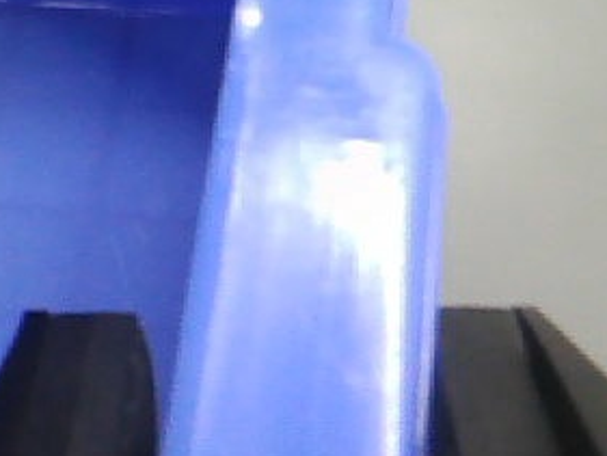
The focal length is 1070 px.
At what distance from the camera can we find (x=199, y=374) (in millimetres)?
96

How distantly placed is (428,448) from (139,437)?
27 mm

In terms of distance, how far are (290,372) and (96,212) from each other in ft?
0.638

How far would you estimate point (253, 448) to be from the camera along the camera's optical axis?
0.093 meters

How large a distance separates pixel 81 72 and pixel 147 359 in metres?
0.208

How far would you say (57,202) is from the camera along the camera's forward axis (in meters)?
0.284

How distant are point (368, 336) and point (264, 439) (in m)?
0.013

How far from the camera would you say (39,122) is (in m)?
0.295

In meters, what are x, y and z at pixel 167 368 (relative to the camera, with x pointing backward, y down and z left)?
(-0.263, 0.033, 0.033)

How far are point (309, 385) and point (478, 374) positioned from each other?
0.018 metres

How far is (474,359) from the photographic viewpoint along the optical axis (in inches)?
4.20

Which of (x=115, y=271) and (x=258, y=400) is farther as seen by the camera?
(x=115, y=271)

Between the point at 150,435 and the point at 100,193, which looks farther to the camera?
the point at 100,193

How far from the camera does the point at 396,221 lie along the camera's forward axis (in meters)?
0.103

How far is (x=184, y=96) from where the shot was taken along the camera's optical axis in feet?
0.970

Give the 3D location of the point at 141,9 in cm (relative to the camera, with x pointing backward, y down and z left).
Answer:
(-30.2, -6.3, 4.7)

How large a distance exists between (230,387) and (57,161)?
0.206 m

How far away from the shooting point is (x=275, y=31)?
0.364 feet

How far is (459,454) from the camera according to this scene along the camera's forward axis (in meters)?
0.096

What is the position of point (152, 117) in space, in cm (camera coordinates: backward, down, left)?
(-29.5, -3.0, 4.2)
